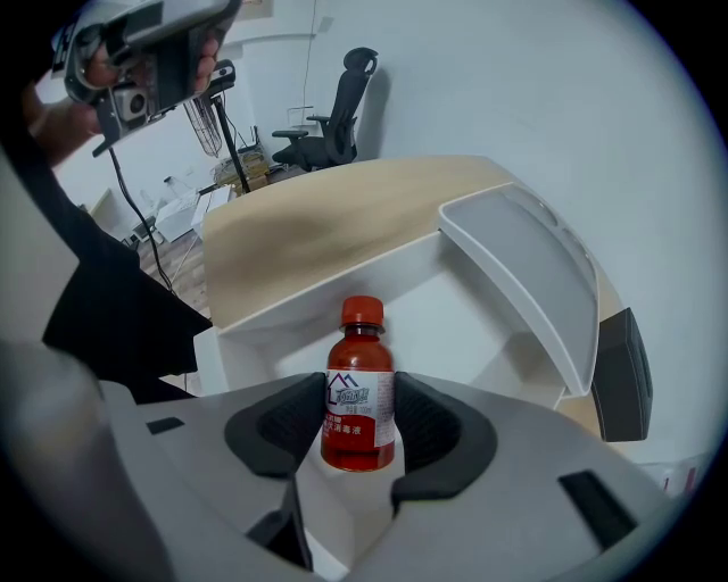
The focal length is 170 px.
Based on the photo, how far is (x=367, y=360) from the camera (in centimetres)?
9.3

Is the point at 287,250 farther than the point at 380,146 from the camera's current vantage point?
No

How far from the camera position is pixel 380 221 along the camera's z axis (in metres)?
0.239

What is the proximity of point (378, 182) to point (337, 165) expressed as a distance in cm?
104.0

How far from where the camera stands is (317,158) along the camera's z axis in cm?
102.2

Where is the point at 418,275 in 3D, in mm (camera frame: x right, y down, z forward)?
(55, -12, 168)

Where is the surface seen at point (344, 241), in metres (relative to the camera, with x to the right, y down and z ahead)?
(-0.024, -0.059, 0.213)

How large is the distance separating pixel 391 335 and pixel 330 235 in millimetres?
146

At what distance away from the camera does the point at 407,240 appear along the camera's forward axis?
225 millimetres

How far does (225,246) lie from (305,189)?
0.161 meters

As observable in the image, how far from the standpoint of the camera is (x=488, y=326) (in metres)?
0.154

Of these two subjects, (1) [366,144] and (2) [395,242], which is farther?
(1) [366,144]

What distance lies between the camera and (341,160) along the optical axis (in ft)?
3.389

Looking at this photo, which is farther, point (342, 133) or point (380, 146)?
point (380, 146)

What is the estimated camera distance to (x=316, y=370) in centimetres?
13.4

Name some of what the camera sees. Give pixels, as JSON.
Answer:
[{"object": "white box", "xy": [273, 342]}]

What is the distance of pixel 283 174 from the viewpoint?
159.9 centimetres

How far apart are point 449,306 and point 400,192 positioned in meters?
0.228
